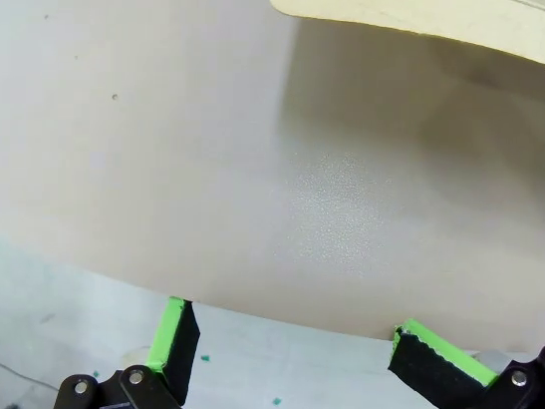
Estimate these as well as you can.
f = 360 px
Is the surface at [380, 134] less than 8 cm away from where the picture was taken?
Nope
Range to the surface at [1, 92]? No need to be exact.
Approximately 16 cm
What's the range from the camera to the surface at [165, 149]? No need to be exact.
Approximately 14 cm
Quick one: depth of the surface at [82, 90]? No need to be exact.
Approximately 15 cm
